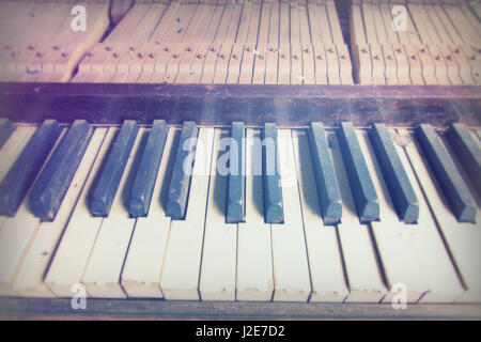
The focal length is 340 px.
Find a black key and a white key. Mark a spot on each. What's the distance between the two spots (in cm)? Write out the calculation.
Black key: pixel (324, 175), depth ≈ 24.3 cm
White key: pixel (429, 241), depth ≈ 22.3 cm
Gap in the image plane ≈ 7.6 cm
Depth gap = 24.3 − 22.3 = 2.0 cm
Distance = √(gap in the image plane² + depth gap²) = √(7.6² + 2.0²) = 7.9 cm
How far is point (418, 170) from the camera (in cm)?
26.1
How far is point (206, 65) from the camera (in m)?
0.32
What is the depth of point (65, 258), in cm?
21.6
